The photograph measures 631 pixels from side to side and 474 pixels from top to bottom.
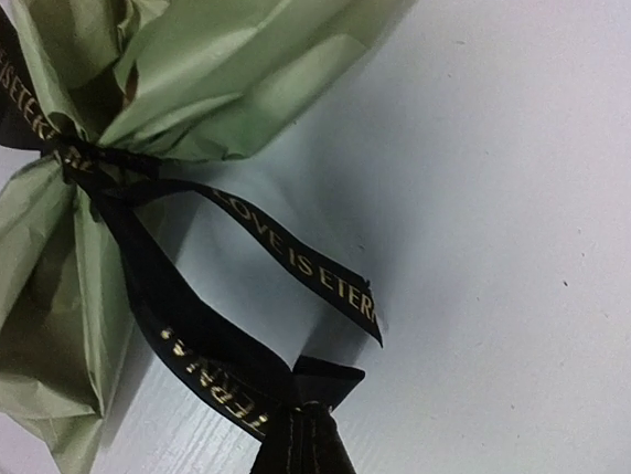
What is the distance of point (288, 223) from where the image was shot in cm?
17.0

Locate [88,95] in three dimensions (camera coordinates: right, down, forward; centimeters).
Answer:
(-6.7, -4.1, 9.3)

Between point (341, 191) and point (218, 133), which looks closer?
point (218, 133)

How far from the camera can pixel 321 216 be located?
171mm

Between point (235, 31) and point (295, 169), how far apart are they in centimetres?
8.8

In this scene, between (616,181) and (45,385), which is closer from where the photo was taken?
(45,385)

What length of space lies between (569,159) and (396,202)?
0.359 feet

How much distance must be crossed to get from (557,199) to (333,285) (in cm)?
13.2

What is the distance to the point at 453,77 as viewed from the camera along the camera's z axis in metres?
0.178

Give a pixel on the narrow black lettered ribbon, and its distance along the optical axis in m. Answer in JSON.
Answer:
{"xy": [232, 387], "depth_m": 0.102}

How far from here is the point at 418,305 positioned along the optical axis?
6.70 inches

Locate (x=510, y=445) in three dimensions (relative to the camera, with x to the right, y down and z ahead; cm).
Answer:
(10.7, 11.3, 16.8)

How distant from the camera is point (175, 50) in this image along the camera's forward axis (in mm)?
88

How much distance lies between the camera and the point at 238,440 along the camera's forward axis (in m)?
0.163

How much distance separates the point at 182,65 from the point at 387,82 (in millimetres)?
117

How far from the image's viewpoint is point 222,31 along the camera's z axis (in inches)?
3.44

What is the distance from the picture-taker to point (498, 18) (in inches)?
7.18

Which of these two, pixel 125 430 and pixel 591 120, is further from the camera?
pixel 591 120
